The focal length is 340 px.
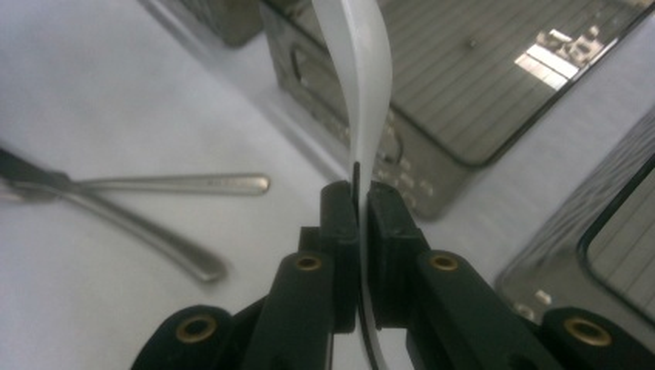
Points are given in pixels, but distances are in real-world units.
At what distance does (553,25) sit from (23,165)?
1.282ft

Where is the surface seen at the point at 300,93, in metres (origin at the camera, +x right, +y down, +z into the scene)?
(-0.017, -0.059, 0.217)

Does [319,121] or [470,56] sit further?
[470,56]

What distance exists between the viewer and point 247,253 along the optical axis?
19.7 centimetres

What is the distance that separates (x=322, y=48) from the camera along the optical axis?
158 millimetres

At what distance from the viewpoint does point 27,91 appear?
25.1 cm

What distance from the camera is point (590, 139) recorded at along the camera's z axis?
21.9 cm

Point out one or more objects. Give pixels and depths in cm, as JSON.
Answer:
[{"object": "thin white handle", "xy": [366, 79], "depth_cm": 9.5}]

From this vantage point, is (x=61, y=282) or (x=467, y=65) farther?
(x=467, y=65)

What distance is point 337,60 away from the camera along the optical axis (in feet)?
0.32

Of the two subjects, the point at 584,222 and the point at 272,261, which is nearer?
the point at 584,222

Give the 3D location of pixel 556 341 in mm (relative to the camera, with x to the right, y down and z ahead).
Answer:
(36, 24, 52)

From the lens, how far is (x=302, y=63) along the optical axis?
18.7cm

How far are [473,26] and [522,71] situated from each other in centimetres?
5.3

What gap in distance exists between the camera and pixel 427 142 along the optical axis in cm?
13.7

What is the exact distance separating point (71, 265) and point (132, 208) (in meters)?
0.04

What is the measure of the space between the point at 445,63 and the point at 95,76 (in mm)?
264

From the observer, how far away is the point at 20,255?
20.1 centimetres
